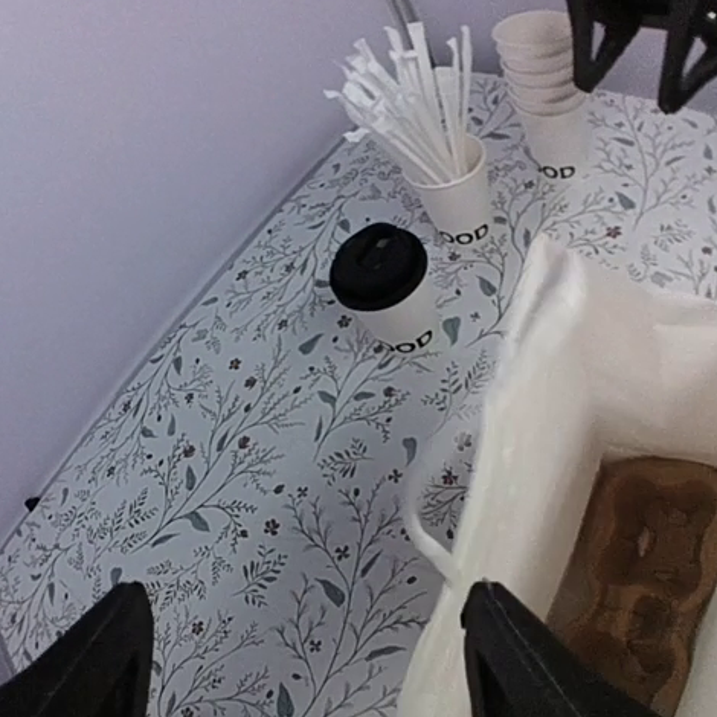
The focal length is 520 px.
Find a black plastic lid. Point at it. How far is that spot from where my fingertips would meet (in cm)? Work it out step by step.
Where the fingertips would meet: at (308, 611), depth ≈ 9.4 cm
Black plastic lid: at (380, 264), depth ≈ 43.1 cm
Ahead = object depth − fingertip depth = 43.1 − 9.4 = 33.7 cm
Right of the fingertips ≈ 6.2 cm
Down from the fingertips ≈ -12.2 cm
Straight-line distance = √(ahead² + right² + down²) = √(33.7² + 6.2² + (-12.2)²) = 36.4 cm
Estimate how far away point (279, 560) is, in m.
0.456
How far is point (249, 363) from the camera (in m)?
0.607
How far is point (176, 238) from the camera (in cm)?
68.6
